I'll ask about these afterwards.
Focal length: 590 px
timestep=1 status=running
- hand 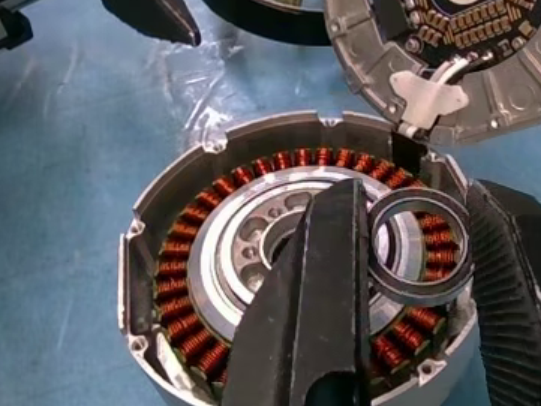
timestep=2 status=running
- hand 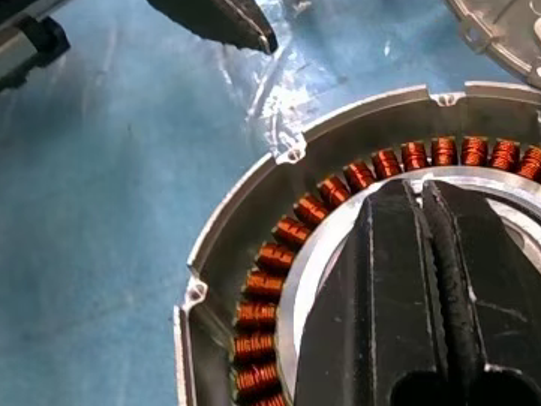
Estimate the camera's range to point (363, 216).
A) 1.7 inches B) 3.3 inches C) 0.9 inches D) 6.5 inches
B) 3.3 inches
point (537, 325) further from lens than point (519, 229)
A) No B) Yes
A) No
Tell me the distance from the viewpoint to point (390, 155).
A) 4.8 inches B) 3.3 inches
A) 4.8 inches
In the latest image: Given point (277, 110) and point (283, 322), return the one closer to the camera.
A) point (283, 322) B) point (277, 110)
A) point (283, 322)
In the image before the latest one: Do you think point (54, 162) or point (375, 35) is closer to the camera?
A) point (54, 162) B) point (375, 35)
B) point (375, 35)
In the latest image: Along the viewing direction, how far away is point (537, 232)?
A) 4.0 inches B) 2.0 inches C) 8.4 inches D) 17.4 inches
A) 4.0 inches
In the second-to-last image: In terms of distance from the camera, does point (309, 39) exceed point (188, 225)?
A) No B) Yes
B) Yes
